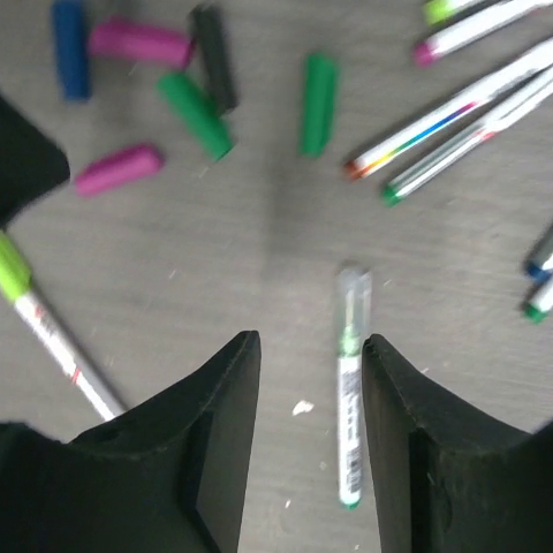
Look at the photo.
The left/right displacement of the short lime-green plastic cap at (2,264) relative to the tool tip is 152 mm to the left.
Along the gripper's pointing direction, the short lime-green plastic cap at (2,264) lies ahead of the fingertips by 82 mm.
